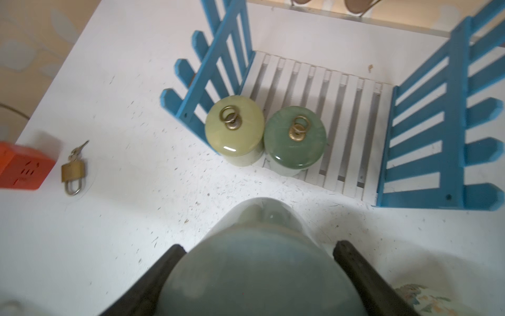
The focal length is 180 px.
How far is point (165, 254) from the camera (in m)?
0.08
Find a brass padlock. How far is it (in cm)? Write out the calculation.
Position in the image: (72, 169)
Edge pixels: (71, 195), (75, 148)
Apparent size = sqrt((75 - 71)^2 + (195 - 148)^2) = 47 px
Actual size ≈ 8.6 cm
Depth = focal length * actual size / apparent size = 180 * 8.6 / 47 = 32.9 cm
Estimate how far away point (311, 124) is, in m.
0.23
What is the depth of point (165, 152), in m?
0.34
